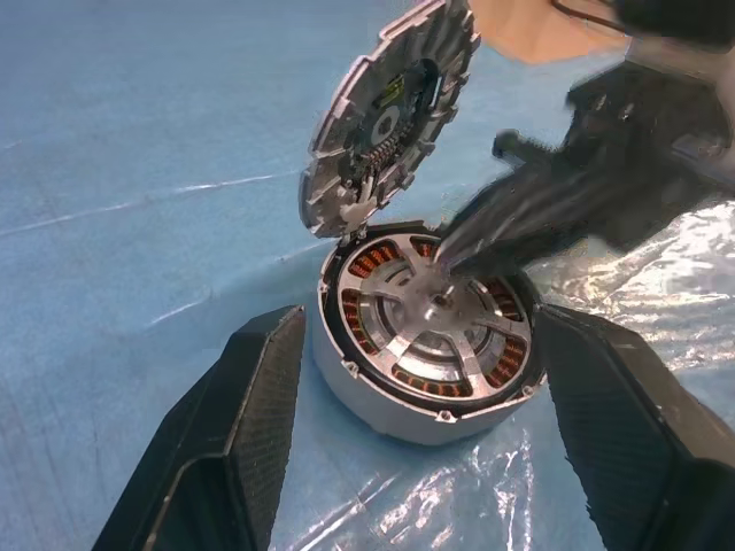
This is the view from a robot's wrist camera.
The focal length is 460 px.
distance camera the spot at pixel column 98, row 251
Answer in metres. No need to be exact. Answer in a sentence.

Along the camera's viewing axis, the spot at pixel column 98, row 251 is 0.20 metres out.

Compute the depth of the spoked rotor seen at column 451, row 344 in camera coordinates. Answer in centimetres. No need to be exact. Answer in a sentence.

From the viewpoint of this photo, the spoked rotor seen at column 451, row 344 is 16 centimetres away.

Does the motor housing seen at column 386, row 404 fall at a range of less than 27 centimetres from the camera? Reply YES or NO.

YES

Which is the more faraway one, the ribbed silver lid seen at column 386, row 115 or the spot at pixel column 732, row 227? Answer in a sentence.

Of the ribbed silver lid seen at column 386, row 115 and the spot at pixel column 732, row 227, the one sitting further away is the spot at pixel column 732, row 227.

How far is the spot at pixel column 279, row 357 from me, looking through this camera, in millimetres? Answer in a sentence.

The distance from the camera to the spot at pixel column 279, row 357 is 85 millimetres.

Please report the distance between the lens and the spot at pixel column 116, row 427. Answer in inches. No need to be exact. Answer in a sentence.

Measured from the camera, the spot at pixel column 116, row 427 is 6 inches away.

